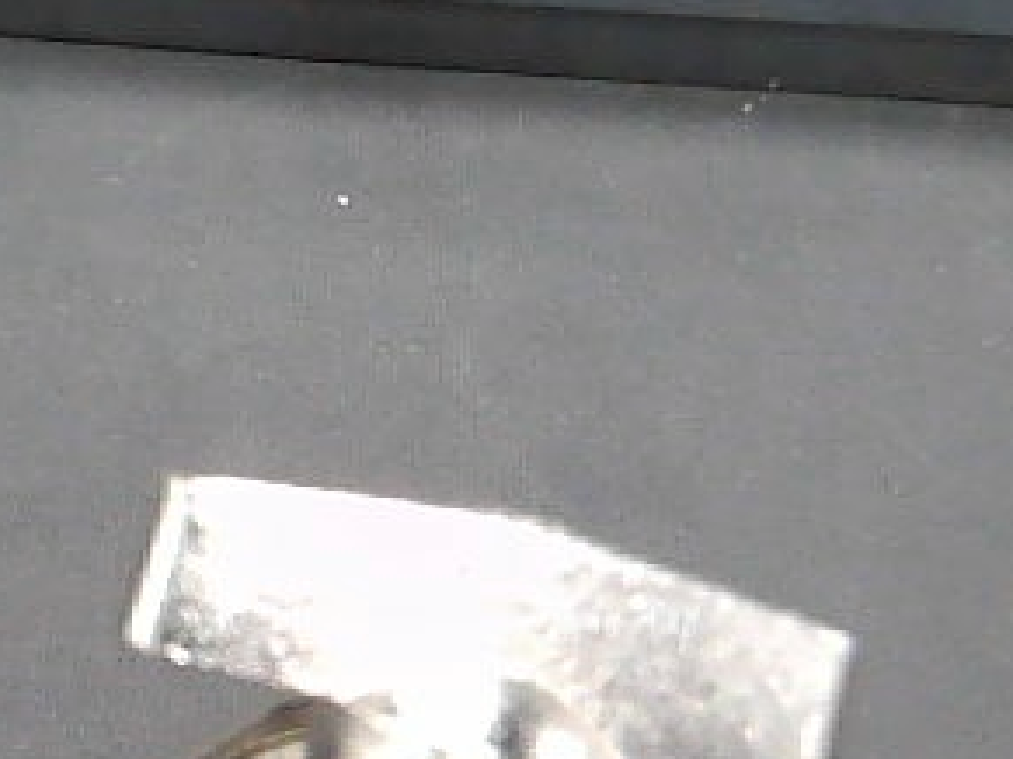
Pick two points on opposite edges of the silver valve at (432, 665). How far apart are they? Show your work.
Actual size: about 4.4 cm
Edge pixels: (129, 622), (832, 722)
Size in pixels = sqrt((832 - 129)^2 + (722 - 622)^2) = 710 px
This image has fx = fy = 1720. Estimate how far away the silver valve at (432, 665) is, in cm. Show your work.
Distance = focal length * actual size / size in pixels = 1720 * 4.4 / 710 = 10.7 cm
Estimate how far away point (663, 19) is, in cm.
87.5
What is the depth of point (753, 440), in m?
0.689
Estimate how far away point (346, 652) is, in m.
0.103
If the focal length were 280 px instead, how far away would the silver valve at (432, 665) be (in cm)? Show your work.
Distance = focal length * actual size / size in pixels = 280 * 4.4 / 710 = 1.7 cm
